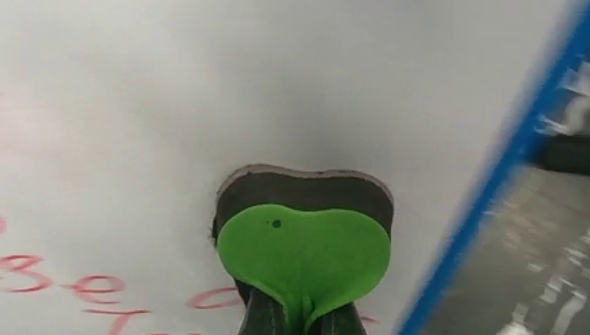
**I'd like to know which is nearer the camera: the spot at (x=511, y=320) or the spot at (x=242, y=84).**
The spot at (x=242, y=84), I think.

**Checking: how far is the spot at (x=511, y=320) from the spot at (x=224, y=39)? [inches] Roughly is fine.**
About 7 inches apart.

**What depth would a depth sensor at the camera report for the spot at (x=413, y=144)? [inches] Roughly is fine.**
5 inches or so.

